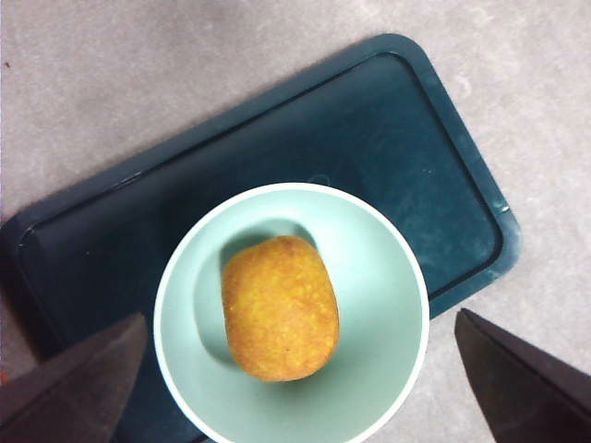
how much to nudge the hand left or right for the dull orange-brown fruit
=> It's 0.5 in to the left.
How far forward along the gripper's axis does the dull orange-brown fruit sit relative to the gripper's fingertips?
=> Approx. 2.5 in.
